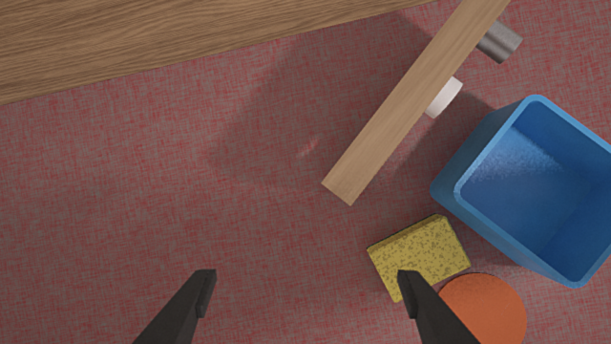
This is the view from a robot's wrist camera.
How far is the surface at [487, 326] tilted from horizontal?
Approximately 0 degrees
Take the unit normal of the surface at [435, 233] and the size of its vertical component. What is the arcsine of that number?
Approximately 90 degrees
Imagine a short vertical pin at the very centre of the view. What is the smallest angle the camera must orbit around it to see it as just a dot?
Approximately 4 degrees
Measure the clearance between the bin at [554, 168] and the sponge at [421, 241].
Approximately 1.1 centimetres
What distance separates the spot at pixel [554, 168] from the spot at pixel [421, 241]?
Approximately 16.8 centimetres
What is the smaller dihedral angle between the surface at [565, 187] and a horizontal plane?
Approximately 0 degrees
